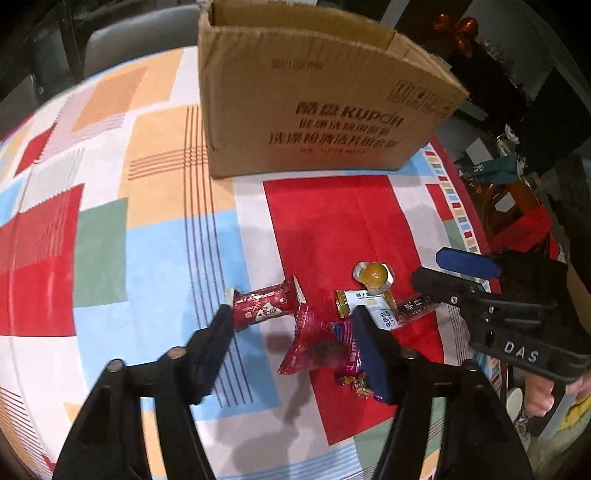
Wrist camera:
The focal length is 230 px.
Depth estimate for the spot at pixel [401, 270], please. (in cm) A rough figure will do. 23 cm
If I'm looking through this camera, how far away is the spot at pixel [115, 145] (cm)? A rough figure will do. 20 cm
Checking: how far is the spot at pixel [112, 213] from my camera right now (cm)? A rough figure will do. 18 cm
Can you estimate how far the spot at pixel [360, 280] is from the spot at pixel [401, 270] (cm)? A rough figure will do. 6 cm
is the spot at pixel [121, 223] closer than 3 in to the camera nope
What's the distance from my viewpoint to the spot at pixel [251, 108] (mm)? 134 mm
